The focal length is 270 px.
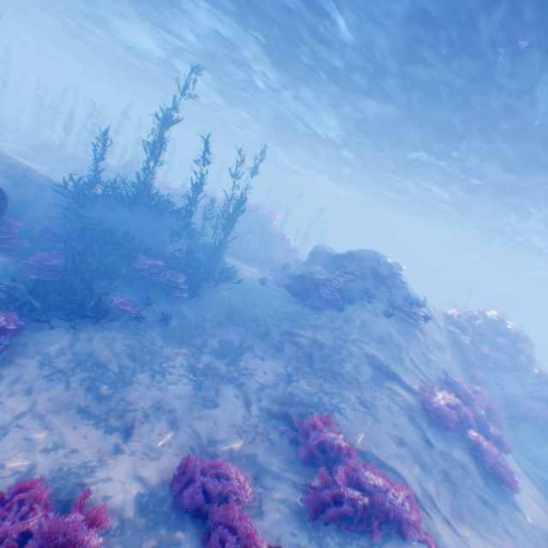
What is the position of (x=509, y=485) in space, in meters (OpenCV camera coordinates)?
(6.74, 6.07, 7.85)

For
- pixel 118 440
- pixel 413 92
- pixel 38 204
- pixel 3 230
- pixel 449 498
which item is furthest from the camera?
pixel 413 92

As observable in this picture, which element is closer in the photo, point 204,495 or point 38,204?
point 204,495

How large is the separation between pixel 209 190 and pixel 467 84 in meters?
21.3

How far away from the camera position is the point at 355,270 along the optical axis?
552 inches

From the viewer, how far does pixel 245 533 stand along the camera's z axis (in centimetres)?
440

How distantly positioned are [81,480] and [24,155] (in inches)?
1050

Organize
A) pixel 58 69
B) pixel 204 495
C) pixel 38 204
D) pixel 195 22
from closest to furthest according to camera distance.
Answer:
pixel 204 495 → pixel 38 204 → pixel 195 22 → pixel 58 69

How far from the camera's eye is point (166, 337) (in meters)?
9.41

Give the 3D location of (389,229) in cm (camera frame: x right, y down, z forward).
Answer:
(2987, -1166, 7106)

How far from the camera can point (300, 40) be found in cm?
1387

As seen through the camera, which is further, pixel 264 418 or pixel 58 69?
pixel 58 69

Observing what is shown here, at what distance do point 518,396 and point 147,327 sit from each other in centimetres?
1777

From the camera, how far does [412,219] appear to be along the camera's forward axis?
4559 cm

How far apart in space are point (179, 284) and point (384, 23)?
13143mm

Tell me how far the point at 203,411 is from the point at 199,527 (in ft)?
9.70

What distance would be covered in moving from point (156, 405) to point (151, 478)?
2.07 meters

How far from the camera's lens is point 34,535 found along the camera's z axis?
3.85 metres

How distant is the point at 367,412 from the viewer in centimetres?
838

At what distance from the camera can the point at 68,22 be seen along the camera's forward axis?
26.8 m

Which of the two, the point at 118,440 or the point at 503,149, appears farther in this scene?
the point at 503,149

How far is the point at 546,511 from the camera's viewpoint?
912cm

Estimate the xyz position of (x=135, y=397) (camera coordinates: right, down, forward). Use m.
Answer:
(-3.74, 3.34, 7.40)
